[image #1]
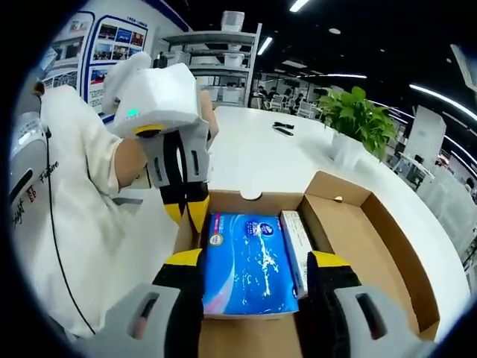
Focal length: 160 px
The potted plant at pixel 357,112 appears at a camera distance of 0.438 m.
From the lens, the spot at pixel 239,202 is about 0.208 m away.
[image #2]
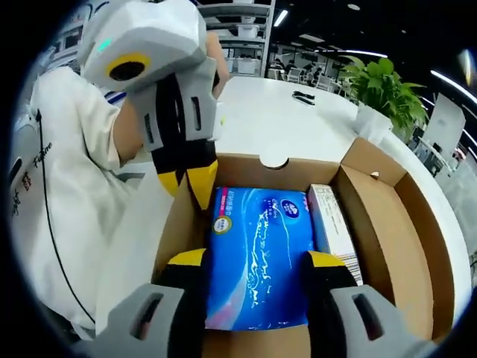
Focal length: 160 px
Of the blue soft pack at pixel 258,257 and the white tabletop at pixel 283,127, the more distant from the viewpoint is the white tabletop.
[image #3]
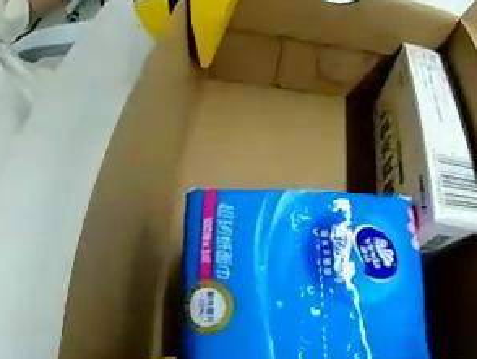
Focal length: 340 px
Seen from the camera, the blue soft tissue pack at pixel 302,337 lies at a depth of 0.104 m.
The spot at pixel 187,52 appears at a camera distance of 0.177 m.
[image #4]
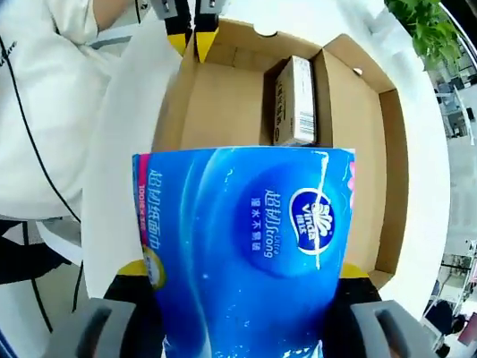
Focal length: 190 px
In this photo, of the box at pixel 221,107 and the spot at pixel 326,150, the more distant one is the box at pixel 221,107.
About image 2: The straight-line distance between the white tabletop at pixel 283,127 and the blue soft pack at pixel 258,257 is 0.383 m.
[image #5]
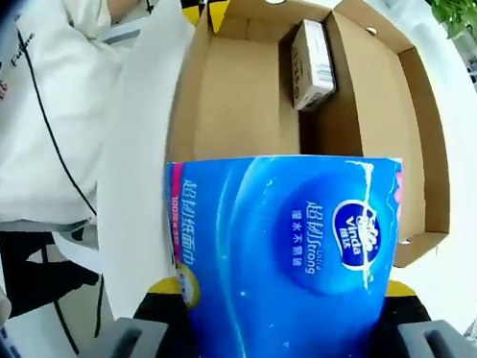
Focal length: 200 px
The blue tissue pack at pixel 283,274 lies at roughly 0.058 m from the camera.
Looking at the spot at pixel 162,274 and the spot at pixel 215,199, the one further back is the spot at pixel 162,274.
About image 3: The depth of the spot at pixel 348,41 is 0.191 m.
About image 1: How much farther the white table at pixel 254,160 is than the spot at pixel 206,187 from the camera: 0.307 m.
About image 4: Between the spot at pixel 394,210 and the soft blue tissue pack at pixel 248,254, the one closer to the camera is the soft blue tissue pack at pixel 248,254.
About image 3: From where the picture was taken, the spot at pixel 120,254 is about 0.123 m away.
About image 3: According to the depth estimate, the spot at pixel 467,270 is 0.126 m from the camera.
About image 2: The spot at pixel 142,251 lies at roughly 0.154 m from the camera.
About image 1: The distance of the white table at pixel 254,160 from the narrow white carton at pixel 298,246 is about 0.347 m.
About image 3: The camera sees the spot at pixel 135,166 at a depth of 0.133 m.
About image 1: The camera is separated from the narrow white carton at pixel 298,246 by 0.169 m.
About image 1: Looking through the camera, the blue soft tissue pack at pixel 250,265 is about 0.150 m away.
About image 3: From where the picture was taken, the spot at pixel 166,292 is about 0.167 m away.
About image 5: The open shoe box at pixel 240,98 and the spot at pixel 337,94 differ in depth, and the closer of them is the spot at pixel 337,94.
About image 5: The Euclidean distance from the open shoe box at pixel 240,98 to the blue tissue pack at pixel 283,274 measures 0.229 m.
